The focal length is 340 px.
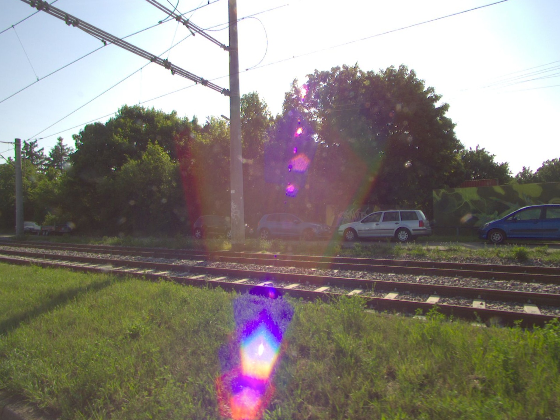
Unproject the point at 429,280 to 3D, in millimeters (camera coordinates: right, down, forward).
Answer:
(2857, 1303, 6570)

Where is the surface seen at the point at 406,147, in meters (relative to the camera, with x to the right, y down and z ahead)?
(10.64, -5.08, 29.04)

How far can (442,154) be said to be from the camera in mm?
34718

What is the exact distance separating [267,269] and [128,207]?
2262 centimetres

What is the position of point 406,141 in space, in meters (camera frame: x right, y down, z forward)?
(10.69, -5.58, 29.20)

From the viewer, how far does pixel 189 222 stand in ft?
83.6

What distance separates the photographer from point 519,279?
21.6ft

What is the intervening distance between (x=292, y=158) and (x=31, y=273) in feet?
63.2

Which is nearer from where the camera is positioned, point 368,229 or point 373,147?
point 368,229

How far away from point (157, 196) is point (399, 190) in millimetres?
20170

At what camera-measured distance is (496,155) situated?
62.2 m

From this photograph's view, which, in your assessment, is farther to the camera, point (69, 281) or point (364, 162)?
point (364, 162)

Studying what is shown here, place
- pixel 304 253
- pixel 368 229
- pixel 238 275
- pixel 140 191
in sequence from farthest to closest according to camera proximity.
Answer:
pixel 140 191 → pixel 368 229 → pixel 304 253 → pixel 238 275

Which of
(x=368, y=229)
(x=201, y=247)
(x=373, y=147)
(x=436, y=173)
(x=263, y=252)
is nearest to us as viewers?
(x=263, y=252)

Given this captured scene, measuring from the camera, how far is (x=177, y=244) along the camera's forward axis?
14.8m

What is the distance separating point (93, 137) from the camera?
33898 mm

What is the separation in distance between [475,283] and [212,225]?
16.6 m

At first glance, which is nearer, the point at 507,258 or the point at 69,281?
the point at 69,281

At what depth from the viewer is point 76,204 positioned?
32054 mm

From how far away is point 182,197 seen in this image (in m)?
27.1

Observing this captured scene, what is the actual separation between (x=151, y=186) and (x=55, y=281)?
23.2 m

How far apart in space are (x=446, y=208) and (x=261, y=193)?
1269 cm

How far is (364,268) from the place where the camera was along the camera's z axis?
812cm
